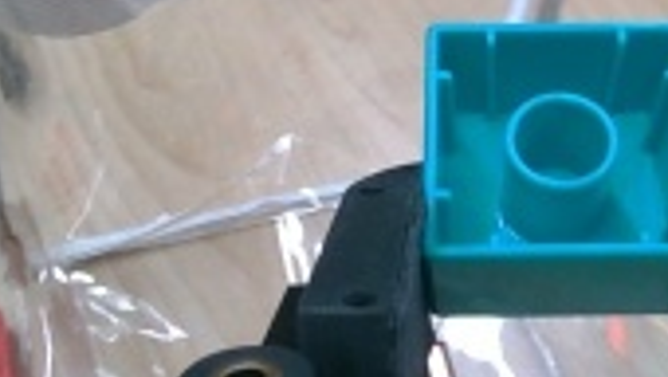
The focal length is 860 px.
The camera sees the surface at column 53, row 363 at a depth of 33.8 centimetres.
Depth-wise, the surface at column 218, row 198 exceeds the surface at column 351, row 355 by 31.9 centimetres.
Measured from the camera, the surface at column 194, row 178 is 39.5 centimetres away.
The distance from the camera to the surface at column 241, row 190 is 39.3 centimetres.
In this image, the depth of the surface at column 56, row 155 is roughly 39.8 centimetres.
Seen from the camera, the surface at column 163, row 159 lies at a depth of 40.1 centimetres.
